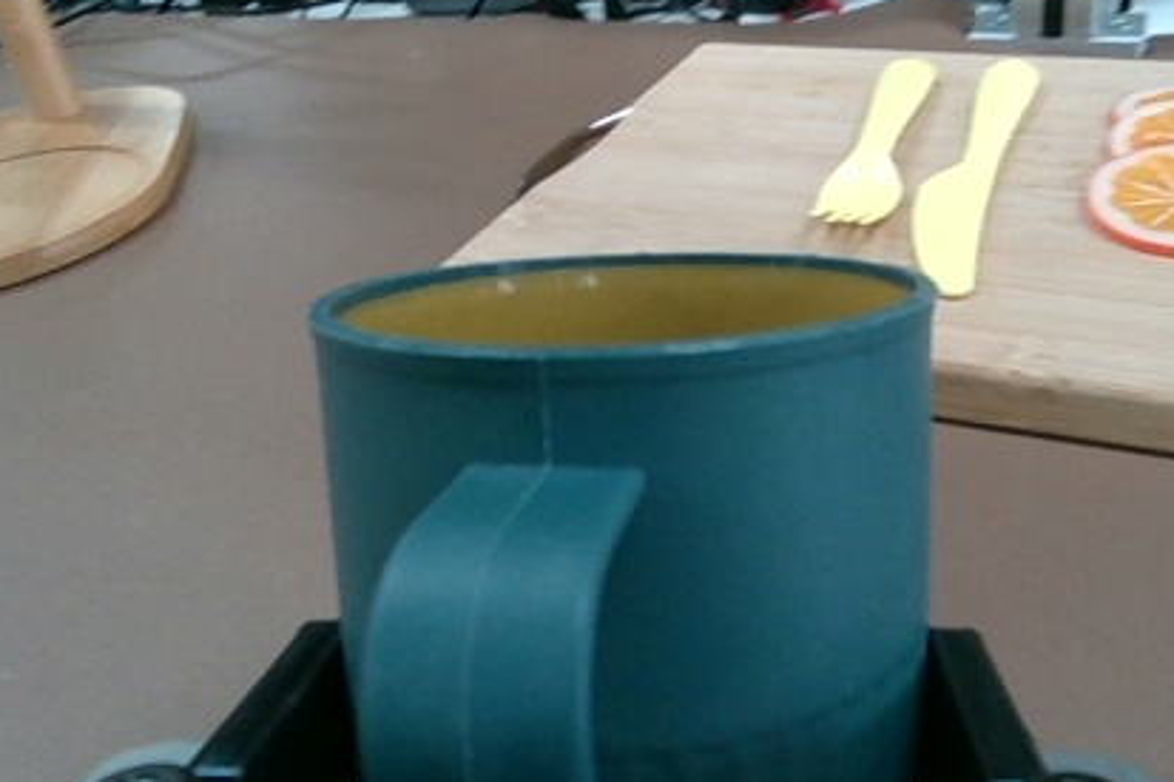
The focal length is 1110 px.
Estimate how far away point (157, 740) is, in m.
0.221
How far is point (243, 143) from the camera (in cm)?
52.3
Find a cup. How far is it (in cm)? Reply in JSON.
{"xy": [629, 481], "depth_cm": 10.1}
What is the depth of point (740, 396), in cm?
10.3
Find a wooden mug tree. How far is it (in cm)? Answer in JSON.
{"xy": [24, 191], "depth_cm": 46.8}
